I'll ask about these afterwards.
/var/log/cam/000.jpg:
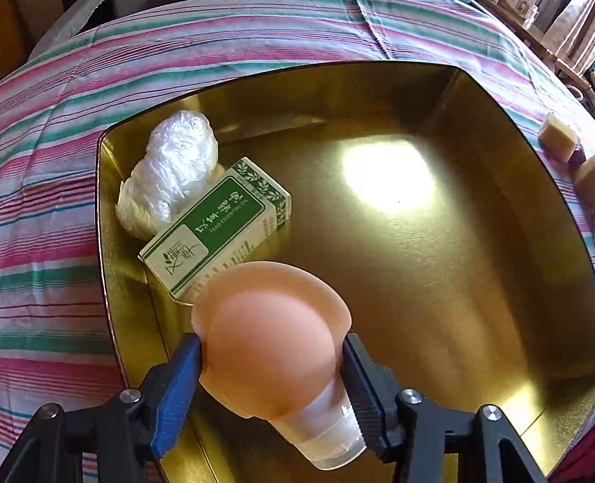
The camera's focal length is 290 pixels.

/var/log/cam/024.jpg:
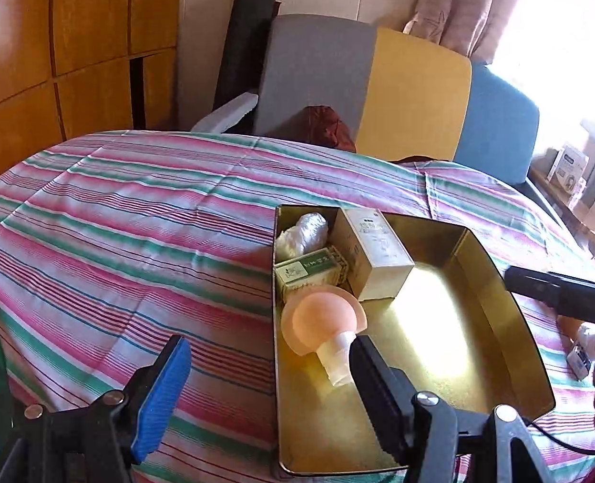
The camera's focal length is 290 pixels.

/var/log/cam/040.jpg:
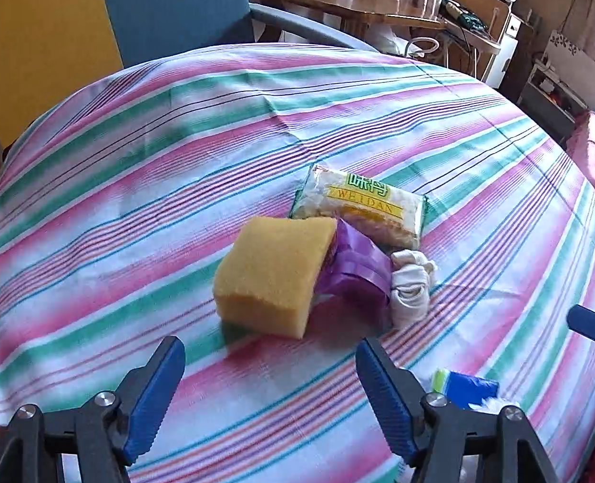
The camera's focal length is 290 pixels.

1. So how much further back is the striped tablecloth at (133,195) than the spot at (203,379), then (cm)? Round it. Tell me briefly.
It's 6cm deeper.
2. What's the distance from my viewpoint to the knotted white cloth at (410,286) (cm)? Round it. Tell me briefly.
About 17cm from the camera.
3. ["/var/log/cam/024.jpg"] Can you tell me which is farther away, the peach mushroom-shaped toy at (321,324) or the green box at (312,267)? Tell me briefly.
The green box is more distant.
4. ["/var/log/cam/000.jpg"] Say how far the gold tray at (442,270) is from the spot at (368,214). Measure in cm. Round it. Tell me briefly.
It comes to 6cm.
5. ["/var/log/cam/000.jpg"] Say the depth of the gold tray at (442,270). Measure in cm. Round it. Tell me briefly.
17cm.
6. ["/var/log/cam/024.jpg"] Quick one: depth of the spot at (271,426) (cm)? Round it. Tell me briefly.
About 19cm from the camera.
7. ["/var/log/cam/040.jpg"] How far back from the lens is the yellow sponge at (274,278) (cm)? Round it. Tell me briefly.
15cm.
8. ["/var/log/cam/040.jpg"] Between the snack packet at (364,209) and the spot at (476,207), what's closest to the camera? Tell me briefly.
It's the snack packet at (364,209).
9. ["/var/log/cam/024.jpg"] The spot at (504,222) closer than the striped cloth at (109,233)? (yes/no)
no
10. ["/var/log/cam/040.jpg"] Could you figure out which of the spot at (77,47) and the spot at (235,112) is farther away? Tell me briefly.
The spot at (77,47), by depth.
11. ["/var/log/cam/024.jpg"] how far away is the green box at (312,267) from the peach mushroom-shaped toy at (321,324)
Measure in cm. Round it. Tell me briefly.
Somewhere around 7cm.
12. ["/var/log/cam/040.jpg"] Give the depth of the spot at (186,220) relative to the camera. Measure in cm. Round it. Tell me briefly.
The spot at (186,220) sits about 21cm away.
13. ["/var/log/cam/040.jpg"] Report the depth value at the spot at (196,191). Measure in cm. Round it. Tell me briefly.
That's 23cm.
